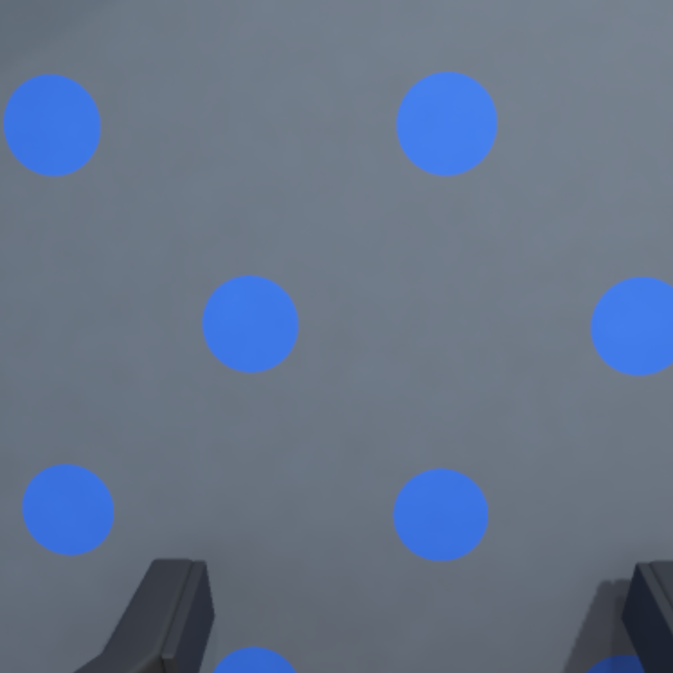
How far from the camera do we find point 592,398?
0.130 metres

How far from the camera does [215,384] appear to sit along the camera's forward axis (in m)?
0.137

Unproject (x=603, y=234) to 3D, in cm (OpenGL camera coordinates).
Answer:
(5.6, 2.1, -12.9)

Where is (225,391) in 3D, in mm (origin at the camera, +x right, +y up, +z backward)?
(-24, -12, -137)

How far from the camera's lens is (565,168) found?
129mm

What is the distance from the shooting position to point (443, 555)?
0.133 m

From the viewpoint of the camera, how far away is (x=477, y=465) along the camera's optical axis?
5.21 inches

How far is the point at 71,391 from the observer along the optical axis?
0.461ft

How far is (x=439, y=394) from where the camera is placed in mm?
133

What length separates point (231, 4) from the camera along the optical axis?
13.6 centimetres

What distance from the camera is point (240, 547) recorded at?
5.42 inches

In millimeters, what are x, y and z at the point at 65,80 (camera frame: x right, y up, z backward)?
(-56, 53, -139)
